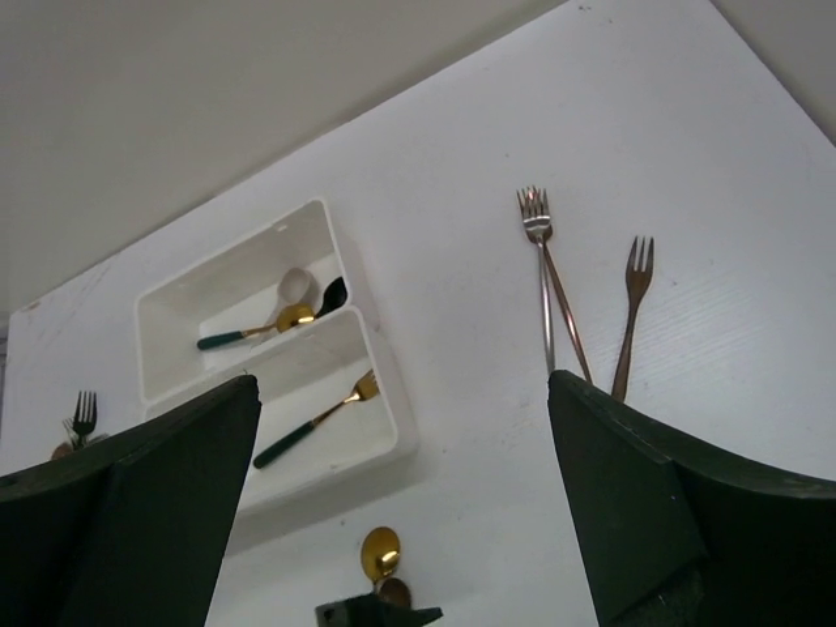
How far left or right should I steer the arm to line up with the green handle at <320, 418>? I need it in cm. 10.1 to the left
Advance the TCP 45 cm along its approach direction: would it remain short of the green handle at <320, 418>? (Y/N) N
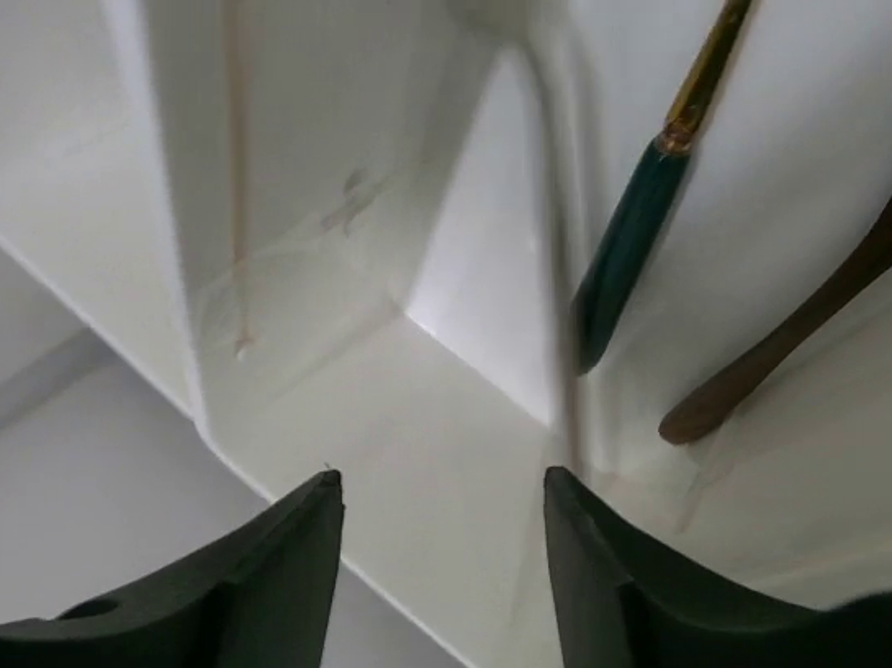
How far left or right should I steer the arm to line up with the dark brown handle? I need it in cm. 9.0 to the right
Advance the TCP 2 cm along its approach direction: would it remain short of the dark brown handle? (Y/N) Y
